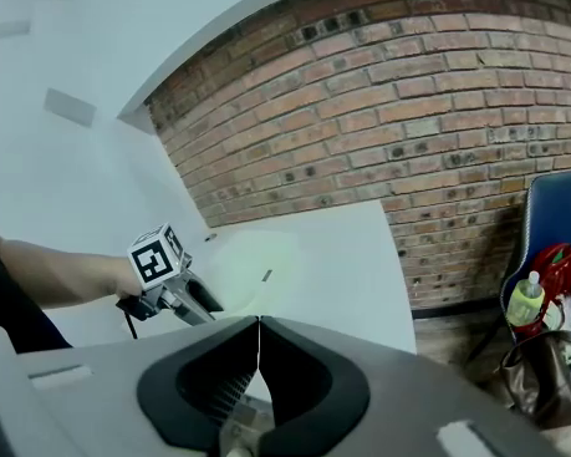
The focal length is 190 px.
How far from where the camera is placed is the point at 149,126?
25.52 inches

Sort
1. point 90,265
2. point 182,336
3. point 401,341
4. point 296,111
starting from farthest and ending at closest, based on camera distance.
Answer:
point 296,111
point 401,341
point 90,265
point 182,336

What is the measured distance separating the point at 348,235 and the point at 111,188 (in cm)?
91.1

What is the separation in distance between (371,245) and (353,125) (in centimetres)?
35.8

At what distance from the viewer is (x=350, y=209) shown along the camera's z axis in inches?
25.02

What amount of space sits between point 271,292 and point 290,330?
0.370 m

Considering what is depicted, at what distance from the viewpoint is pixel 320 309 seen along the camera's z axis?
1.193ft

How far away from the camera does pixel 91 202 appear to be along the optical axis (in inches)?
19.97

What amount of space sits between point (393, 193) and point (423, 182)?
108 mm

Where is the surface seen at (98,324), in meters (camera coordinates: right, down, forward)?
(-0.698, 0.377, 0.461)

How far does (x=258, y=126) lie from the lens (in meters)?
0.583

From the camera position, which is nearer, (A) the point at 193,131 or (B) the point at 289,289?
(B) the point at 289,289

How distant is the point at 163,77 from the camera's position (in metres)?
0.462

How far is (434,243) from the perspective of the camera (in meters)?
0.659

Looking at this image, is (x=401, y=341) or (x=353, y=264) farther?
(x=353, y=264)

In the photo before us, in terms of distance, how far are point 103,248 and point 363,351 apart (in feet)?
2.955

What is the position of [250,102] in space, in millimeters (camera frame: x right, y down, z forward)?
(-107, -418, 542)

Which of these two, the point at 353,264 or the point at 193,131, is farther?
the point at 193,131

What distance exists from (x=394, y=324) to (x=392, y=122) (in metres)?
0.530

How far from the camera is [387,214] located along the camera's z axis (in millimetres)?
650

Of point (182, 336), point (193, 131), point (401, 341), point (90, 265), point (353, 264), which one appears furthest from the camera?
point (193, 131)

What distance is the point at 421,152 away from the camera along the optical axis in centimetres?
50.4

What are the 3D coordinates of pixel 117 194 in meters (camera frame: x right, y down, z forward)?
(-0.689, -0.140, 0.586)
